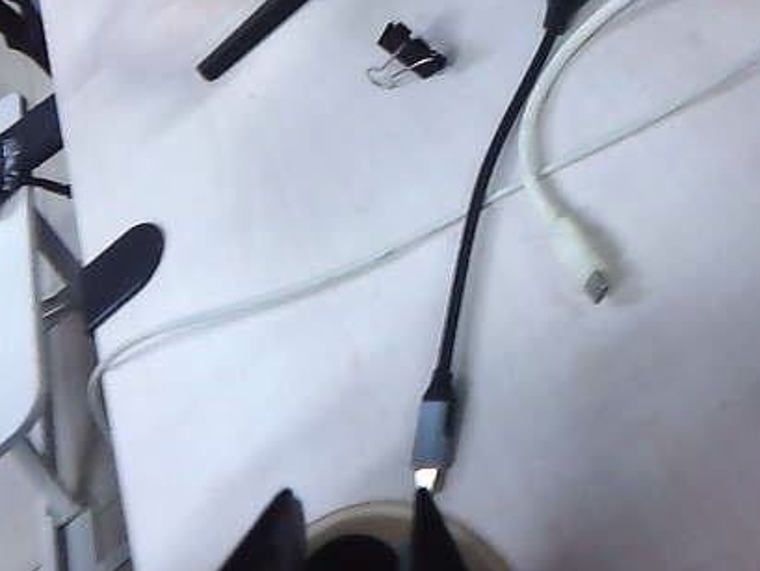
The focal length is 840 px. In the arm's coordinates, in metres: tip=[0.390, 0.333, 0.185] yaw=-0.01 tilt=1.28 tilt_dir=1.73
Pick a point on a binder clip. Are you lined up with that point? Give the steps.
Binder clip: at (411, 56)
Spot straight below the gripper: below the picture
Error right in the picture ≈ -0.077 m
Error up in the picture ≈ 0.223 m
Picture right, in the arm's axes = (cos(yaw), sin(yaw)) = (cos(-0.01), sin(-0.01)) = (1.000, -0.010)
Picture up, in the arm's axes = (-sin(yaw), cos(yaw)) = (0.010, 1.000)
Move = error right * picture right + error up * picture up = -0.077 * (1.000, -0.010) + 0.223 * (0.010, 1.000) = (-0.075, 0.224) m
New position = tip + move = (0.390, 0.333) + (-0.075, 0.224) = (0.315, 0.557) m
Distance to move = sqrt((-0.075)^2 + 0.224^2) = 0.236 m
Lined up (within 0.02 m)? 0.236 >= 0.02, so no
